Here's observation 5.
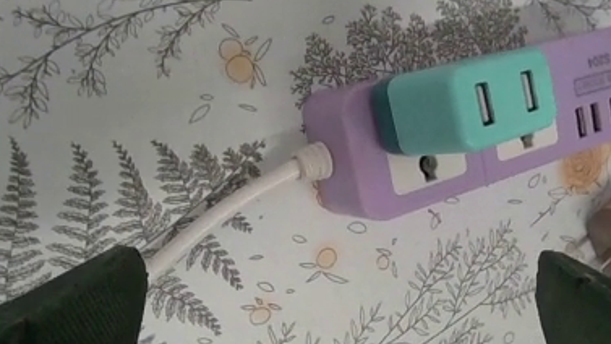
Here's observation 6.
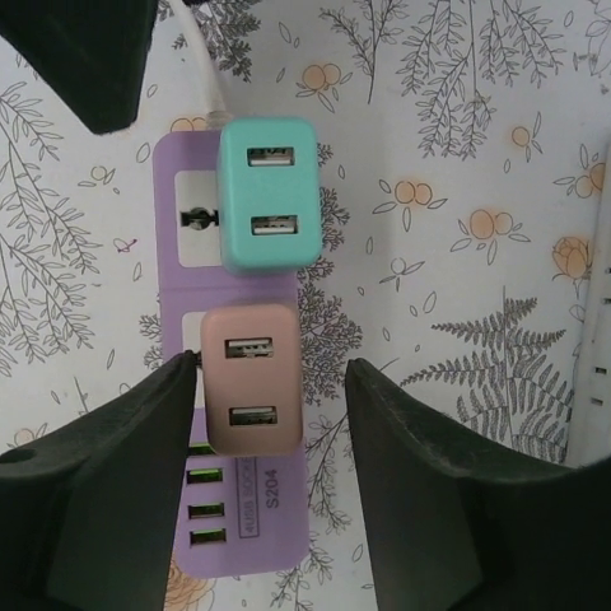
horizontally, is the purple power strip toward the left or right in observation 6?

Left

